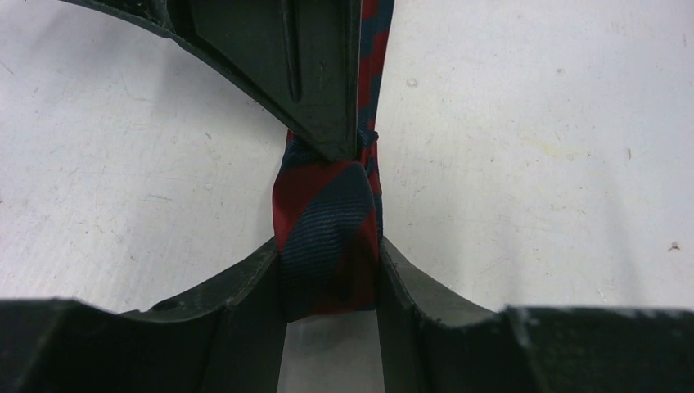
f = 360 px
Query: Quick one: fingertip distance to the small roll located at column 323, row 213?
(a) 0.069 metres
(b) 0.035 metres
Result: b
